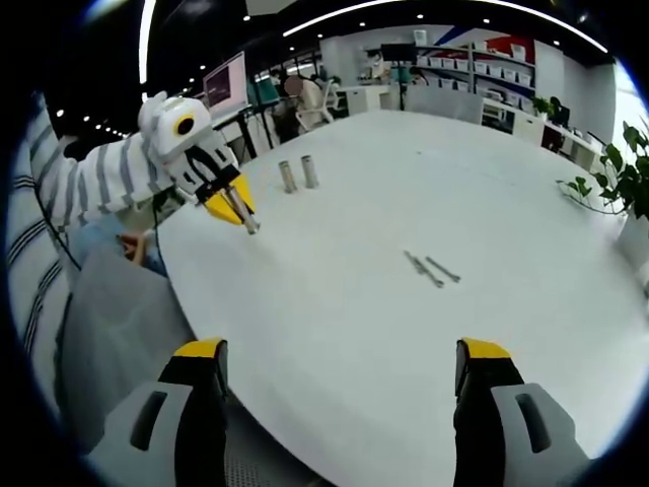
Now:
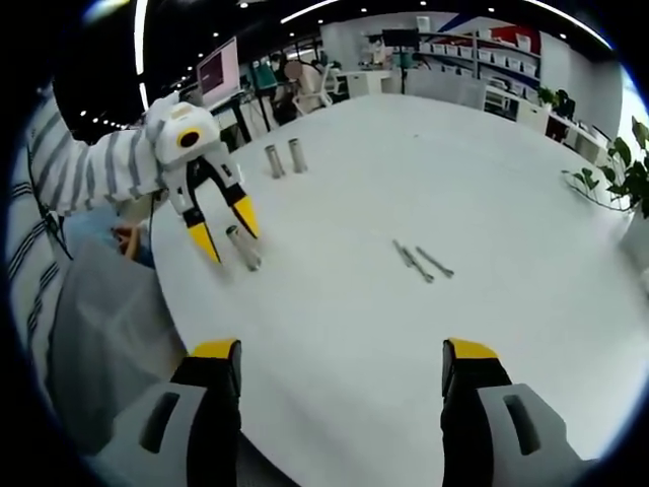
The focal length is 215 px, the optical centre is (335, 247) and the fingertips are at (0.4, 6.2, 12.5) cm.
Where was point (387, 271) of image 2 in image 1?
[398, 279]
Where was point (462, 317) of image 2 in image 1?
[470, 318]
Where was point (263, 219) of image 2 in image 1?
[275, 232]
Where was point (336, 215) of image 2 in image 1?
[349, 228]
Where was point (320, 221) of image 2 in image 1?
[334, 234]
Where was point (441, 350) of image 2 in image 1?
[455, 350]
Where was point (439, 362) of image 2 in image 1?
[453, 362]
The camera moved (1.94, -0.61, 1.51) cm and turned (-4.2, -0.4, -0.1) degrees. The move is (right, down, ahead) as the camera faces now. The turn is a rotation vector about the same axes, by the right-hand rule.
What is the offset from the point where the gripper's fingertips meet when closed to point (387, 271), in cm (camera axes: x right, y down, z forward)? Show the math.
Match in image 1: (398, 279)
Lens distortion: too large to triangulate
Estimated depth ≈ 21.6 cm
Right of the camera = (x - centre x) · depth / focal length = (387 - 335) · 21.6 / 215 = 5.2 cm
Down from the camera = (y - centre y) · depth / focal length = (271 - 247) · 21.6 / 215 = 2.4 cm
From the fingertips = (right, down, depth) - fingertips = (5.2, 2.4, 21.6) - (0.4, 6.2, 12.5) = (4.8, -3.8, 9.1) cm
Between the fingers? no
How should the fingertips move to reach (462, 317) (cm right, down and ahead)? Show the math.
Match in image 1: (470, 318)
Lens distortion: too large to triangulate
Estimated depth ≈ 16.7 cm
Right of the camera ≈ 11.8 cm
Down from the camera ≈ 6.4 cm
From the fingertips = (right, down, depth) - fingertips = (11.8, 6.4, 16.7) - (0.4, 6.2, 12.5) = (11.4, 0.2, 4.2) cm
Between the fingers? no
